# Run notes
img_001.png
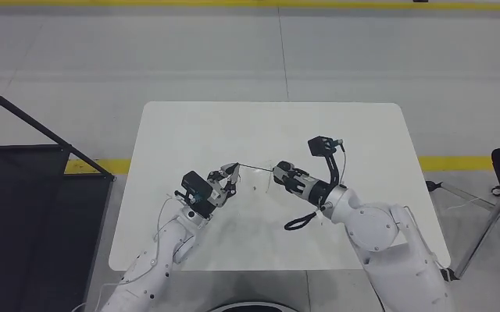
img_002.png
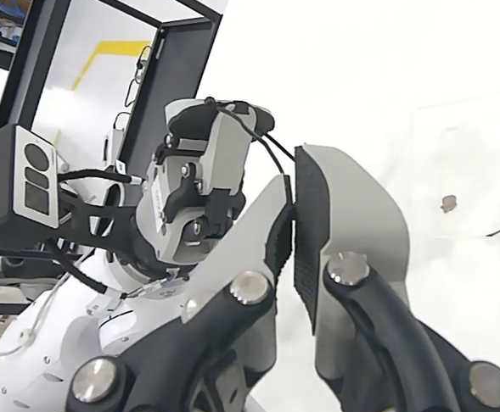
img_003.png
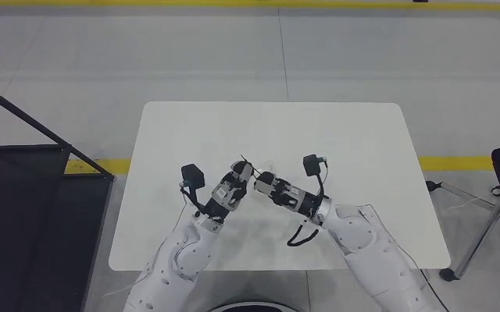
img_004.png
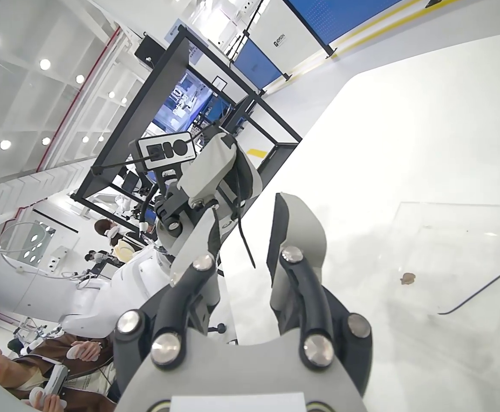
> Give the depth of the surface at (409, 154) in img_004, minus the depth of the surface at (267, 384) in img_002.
-15.5 cm
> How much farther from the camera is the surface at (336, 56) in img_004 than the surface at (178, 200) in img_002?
218.0 cm
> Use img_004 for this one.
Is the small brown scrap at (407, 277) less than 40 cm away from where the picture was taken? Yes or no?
yes
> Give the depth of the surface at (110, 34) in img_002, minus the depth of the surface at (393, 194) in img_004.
245.4 cm
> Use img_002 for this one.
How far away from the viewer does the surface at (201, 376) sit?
7.6 cm
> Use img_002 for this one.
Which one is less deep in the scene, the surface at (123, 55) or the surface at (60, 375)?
the surface at (60, 375)
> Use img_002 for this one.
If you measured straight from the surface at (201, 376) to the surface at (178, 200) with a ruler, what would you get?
17.6 cm
